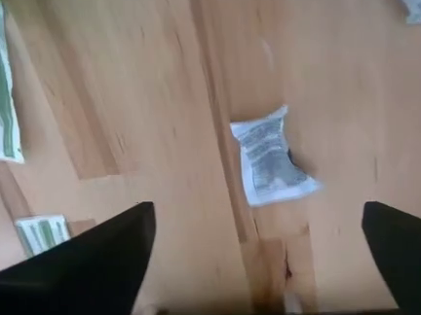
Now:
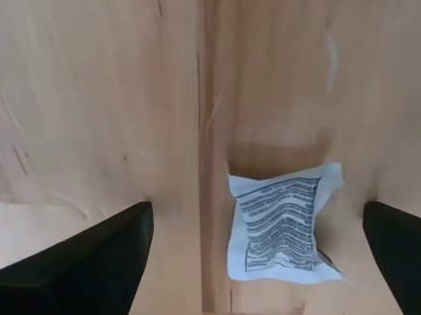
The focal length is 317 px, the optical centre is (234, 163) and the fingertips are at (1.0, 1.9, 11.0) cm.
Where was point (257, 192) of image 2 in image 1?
[248, 132]
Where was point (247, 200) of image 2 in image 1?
[243, 138]
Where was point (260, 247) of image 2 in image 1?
[259, 170]
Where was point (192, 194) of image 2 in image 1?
[214, 147]
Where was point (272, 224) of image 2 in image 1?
[263, 154]
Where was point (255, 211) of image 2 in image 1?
[249, 144]
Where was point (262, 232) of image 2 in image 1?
[257, 159]
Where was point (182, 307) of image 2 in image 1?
[224, 240]
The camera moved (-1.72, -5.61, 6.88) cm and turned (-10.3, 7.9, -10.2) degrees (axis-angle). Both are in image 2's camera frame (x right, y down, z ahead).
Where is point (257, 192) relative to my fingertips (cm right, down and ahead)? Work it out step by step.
Match in image 1: (248, 132)
Lens distortion: small
With the camera's turn undone = (248, 132) rotated by (10.3, -7.9, 10.2) degrees = (215, 72)
Shift in y = 72 − 192 = -120 px
Pixels from centre = 72 − 163 = -91 px
Depth = (focal length × move down − pixels from centre × move ahead) ÷ shift = (317 × (-5.61) − (-91) × 6.88) ÷ (-120) = (-1778.37 − (-626.08)) ÷ (-120) = -1152.29 ÷ (-120) = 9.6 cm
Right of the camera = (x − centre x) × depth ÷ focal length = (257 − 234) × 9.6 ÷ 317 = 0.7 cm
Down from the camera = (y − centre y) × depth ÷ focal length = (192 − 163) × 9.6 ÷ 317 = 0.9 cm
From the fingertips = (right, down, depth) − fingertips = (0.7, 0.9, 9.6) − (1.0, 1.9, 11.0) = (-0.3, -1.0, -1.4) cm
Would the fingertips close on that exact spot? maybe
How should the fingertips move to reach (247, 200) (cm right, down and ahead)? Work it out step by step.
Match in image 1: (243, 138)
Lens distortion: small
With the camera's turn undone = (243, 138) rotated by (10.3, -7.9, 10.2) degrees = (209, 77)
Shift in y = 77 − 200 = -123 px
Pixels from centre = 77 − 163 = -86 px
Depth = (focal length × move down − pixels from centre × move ahead) ÷ shift = (317 × (-5.61) − (-86) × 6.88) ÷ (-123) = (-1778.37 − (-591.68)) ÷ (-123) = -1186.69 ÷ (-123) = 9.6 cm
Right of the camera = (x − centre x) × depth ÷ focal length = (247 − 234) × 9.6 ÷ 317 = 0.4 cm
Down from the camera = (y − centre y) × depth ÷ focal length = (200 − 163) × 9.6 ÷ 317 = 1.1 cm
From the fingertips = (right, down, depth) − fingertips = (0.4, 1.1, 9.6) − (1.0, 1.9, 11.0) = (-0.6, -0.8, -1.4) cm
Would the fingertips close on that exact spot? maybe
